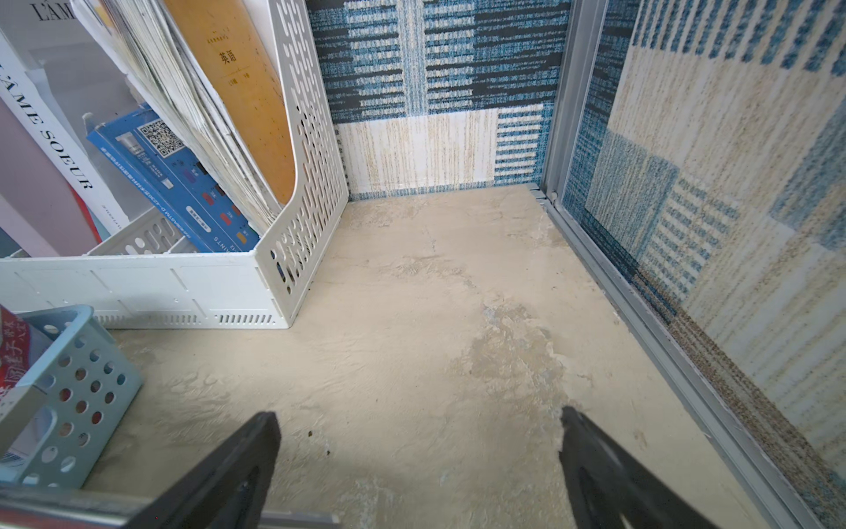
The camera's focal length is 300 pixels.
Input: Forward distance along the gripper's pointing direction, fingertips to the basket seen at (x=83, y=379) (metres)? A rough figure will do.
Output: 0.09 m
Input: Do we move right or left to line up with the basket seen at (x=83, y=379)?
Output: left
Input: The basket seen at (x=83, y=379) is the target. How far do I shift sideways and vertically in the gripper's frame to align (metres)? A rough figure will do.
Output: left by 0.25 m, down by 0.08 m
